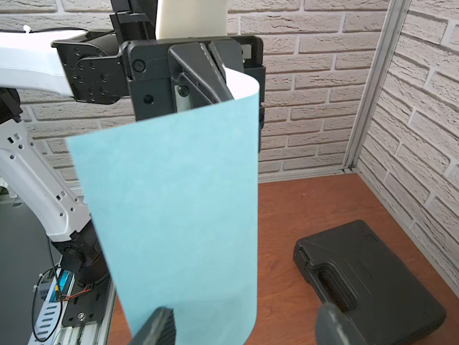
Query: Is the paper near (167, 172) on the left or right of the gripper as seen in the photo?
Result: Left.
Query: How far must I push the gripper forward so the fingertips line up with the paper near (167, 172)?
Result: 0.5 in.
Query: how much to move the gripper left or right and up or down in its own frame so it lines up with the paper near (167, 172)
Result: Left by 1.0 in, up by 2.0 in.
